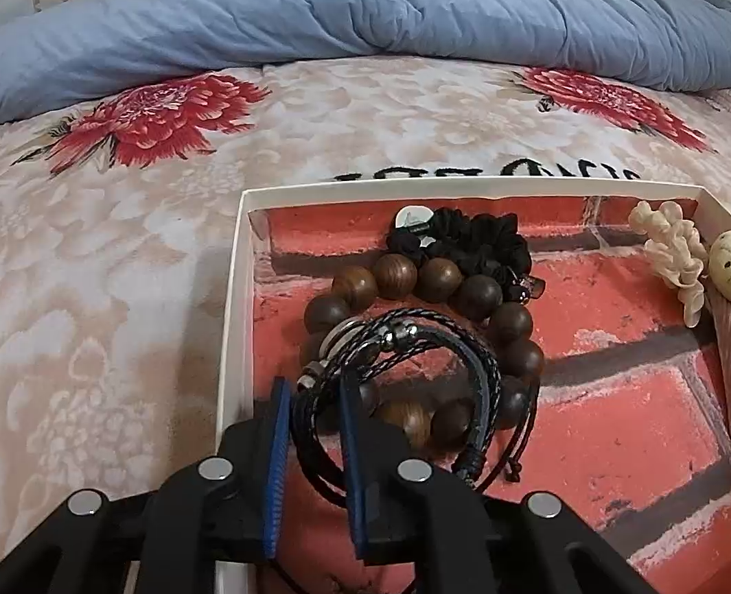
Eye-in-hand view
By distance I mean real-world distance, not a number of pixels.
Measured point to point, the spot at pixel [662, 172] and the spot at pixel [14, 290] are 52 cm apart.
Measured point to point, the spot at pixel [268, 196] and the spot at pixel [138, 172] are 16 cm apart.
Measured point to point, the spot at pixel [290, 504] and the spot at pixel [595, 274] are 19 cm apart.
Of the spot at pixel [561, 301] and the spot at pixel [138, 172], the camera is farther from the spot at pixel [138, 172].
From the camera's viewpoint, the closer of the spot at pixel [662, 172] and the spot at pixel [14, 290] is the spot at pixel [14, 290].
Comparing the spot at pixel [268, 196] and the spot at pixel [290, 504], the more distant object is the spot at pixel [268, 196].
